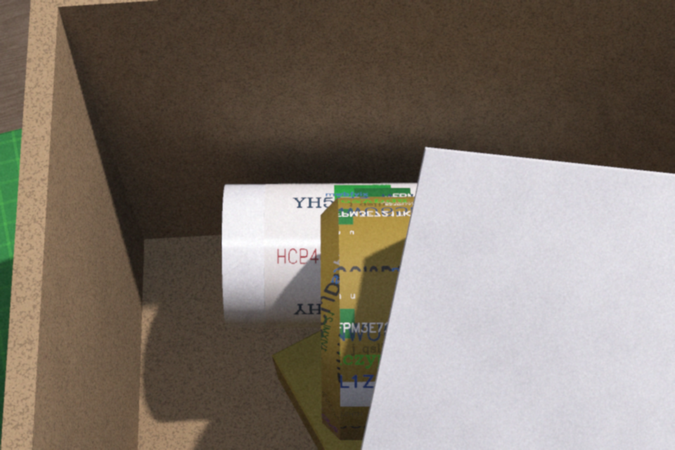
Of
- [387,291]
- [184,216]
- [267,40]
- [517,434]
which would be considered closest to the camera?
[517,434]

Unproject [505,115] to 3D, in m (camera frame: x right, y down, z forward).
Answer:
(0.062, -0.040, 0.717)

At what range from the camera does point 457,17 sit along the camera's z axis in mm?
660

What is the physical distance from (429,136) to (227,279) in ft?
0.31

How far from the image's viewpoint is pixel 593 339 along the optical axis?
1.807 ft

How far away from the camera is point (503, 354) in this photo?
561mm

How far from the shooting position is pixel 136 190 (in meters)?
0.76

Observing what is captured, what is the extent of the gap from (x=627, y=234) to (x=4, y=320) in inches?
12.63

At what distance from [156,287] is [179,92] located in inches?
4.52

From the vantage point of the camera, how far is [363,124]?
0.72 metres

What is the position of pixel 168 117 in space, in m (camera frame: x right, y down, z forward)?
(-0.062, -0.039, 0.713)

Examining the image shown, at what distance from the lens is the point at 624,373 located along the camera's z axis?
1.786ft

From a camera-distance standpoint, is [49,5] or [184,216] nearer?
[49,5]

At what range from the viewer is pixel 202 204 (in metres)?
0.77

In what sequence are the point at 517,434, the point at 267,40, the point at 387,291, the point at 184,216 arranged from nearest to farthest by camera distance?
the point at 517,434, the point at 387,291, the point at 267,40, the point at 184,216

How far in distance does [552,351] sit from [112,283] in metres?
0.22

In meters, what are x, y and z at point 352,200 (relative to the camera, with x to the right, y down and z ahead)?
(0.005, -0.008, 0.649)

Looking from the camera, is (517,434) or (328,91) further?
(328,91)

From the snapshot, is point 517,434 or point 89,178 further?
point 89,178

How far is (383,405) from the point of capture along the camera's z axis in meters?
0.57

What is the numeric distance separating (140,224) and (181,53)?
0.415 ft

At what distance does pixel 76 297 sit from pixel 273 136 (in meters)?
0.11

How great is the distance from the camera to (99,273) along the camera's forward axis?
0.70 m
